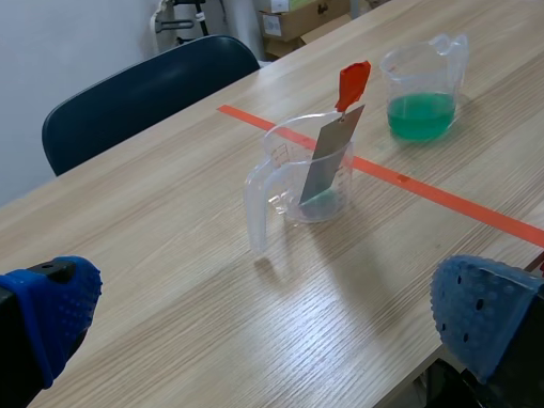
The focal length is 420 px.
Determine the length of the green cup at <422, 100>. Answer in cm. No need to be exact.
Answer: 12 centimetres
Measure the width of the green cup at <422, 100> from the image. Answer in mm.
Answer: 76 millimetres
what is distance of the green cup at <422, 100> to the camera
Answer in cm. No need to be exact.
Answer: 47 centimetres
